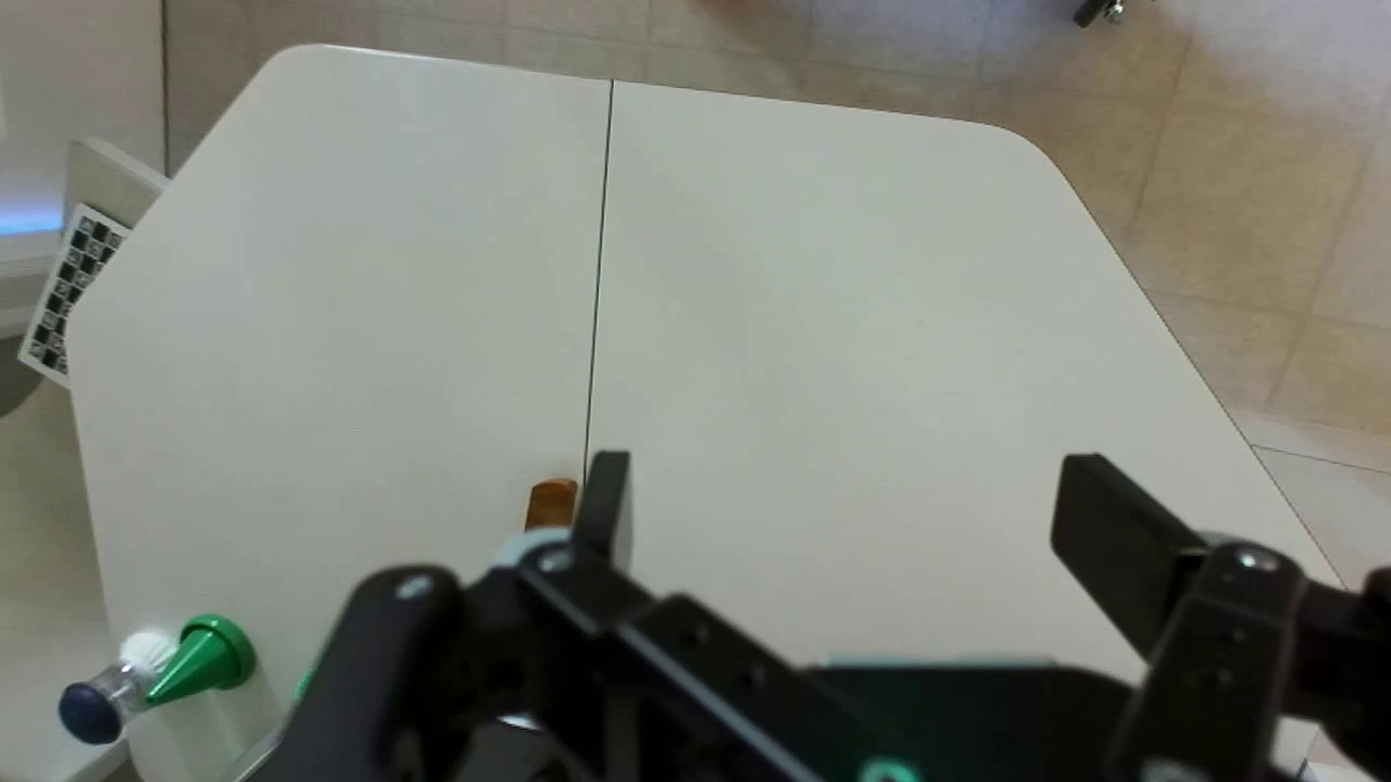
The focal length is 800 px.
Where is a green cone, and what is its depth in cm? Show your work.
Location: (214, 658)
Edges: (187, 623), (203, 690)
Size in pixels = √((203 − 187)² + (690 − 623)²) = 69 px
Physical size ≈ 6.1 cm
Depth = focal length × physical size ÷ size in pixels = 800 × 6.1 ÷ 69 = 70.7 cm
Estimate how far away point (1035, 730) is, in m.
0.086
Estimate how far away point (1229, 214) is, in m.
0.985
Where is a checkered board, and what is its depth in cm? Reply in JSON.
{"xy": [94, 235], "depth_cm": 87.8}
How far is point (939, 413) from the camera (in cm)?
45.6
